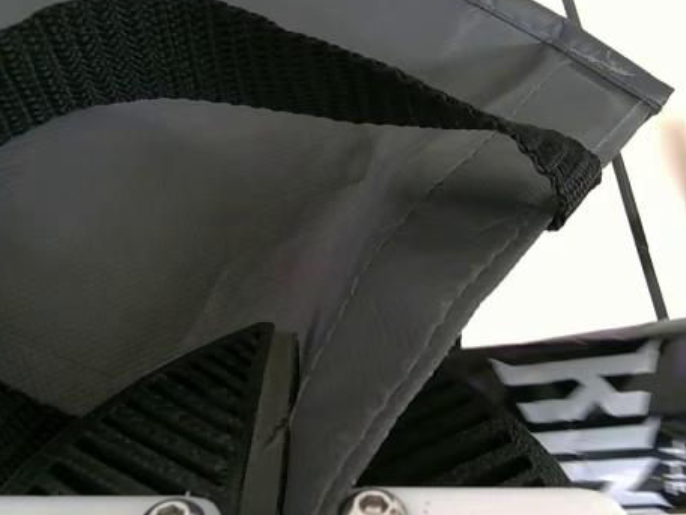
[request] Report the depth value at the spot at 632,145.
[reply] Maybe 0.572 m.
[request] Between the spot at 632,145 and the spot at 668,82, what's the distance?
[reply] Looks like 0.115 m.
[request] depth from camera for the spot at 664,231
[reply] About 0.561 m.
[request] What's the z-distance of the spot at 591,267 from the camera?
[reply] Depth: 0.500 m.
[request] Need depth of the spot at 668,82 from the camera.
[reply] About 0.627 m.
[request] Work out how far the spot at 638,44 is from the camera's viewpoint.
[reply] Somewhere near 0.615 m.
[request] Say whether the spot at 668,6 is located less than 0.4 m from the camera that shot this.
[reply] no
